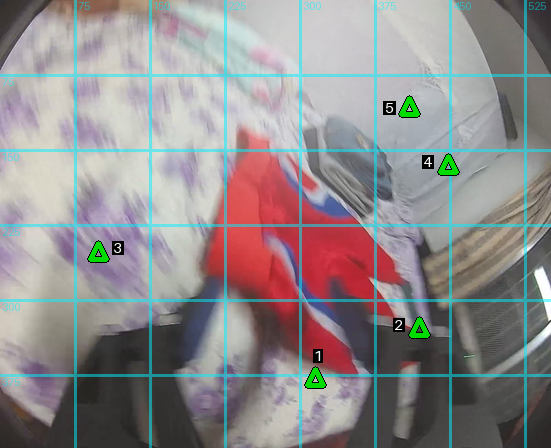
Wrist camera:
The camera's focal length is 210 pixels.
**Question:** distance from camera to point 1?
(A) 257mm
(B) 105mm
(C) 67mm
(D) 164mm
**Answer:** (D)

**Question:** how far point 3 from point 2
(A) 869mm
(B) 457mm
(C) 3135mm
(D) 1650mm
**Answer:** (A)

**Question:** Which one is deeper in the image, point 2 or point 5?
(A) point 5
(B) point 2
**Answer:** (A)

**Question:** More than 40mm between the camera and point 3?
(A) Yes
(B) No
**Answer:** (A)

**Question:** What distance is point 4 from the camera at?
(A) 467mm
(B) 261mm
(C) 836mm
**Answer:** (C)

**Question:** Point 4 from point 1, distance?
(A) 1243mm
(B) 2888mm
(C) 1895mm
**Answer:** (A)

